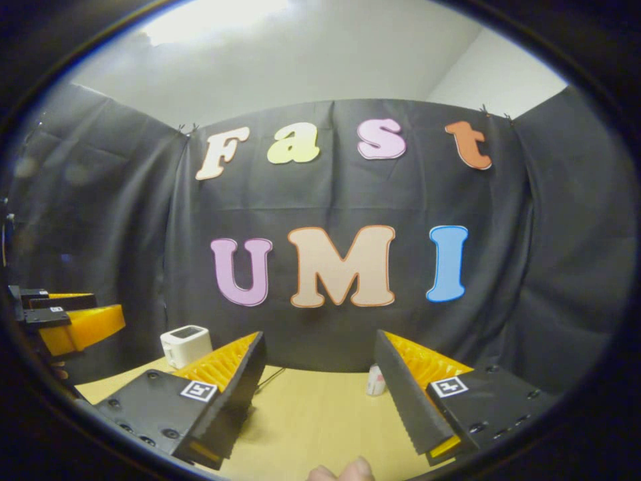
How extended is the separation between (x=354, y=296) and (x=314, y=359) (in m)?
0.32

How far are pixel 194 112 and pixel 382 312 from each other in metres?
1.48

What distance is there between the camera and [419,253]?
63.3 centimetres

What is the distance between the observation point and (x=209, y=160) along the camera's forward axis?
2.590 feet

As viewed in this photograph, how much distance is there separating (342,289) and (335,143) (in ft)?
1.90

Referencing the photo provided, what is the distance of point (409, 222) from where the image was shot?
645 mm

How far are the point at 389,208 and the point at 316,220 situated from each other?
24.2 cm

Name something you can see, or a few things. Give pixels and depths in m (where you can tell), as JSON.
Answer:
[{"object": "small bottle", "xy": [375, 380], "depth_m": 0.467}, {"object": "wooden table", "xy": [311, 421]}, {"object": "white toaster", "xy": [185, 344], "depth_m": 0.553}]

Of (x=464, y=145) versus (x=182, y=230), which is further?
(x=182, y=230)

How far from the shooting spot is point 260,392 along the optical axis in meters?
0.46

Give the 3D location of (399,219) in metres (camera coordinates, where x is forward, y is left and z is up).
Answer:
(0.651, -0.255, 0.078)

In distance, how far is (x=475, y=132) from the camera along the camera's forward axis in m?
0.60

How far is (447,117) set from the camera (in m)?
0.62

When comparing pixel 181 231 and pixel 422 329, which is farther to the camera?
pixel 181 231

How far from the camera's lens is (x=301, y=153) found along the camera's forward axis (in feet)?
2.37

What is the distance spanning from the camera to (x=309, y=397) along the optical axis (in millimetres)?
459

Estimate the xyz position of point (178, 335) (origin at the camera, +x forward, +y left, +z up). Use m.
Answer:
(0.603, 0.538, -0.402)
